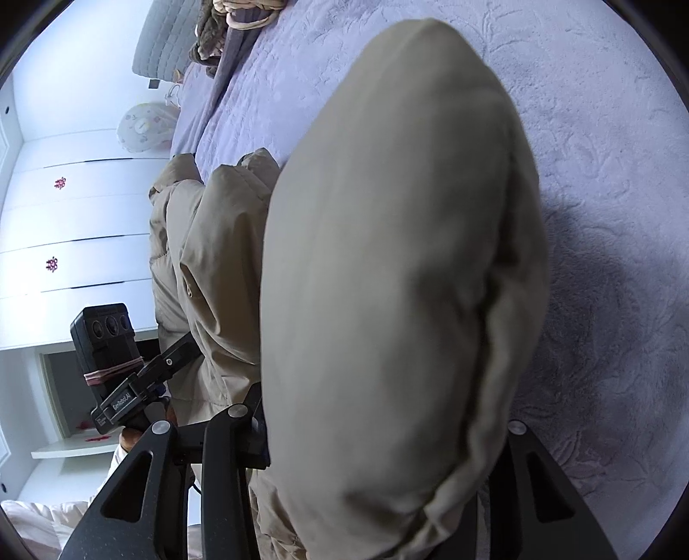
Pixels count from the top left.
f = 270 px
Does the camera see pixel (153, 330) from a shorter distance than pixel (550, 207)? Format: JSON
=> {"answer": false}
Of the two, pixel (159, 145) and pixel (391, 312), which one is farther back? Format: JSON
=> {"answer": "pixel (159, 145)"}
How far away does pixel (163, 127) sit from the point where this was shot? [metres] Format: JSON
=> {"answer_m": 1.47}
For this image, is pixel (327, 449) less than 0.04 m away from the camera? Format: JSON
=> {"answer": false}
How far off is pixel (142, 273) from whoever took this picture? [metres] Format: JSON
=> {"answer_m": 1.67}
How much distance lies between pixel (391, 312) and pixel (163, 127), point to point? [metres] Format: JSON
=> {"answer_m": 2.38}
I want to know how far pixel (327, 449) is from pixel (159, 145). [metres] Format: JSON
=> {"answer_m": 2.53}
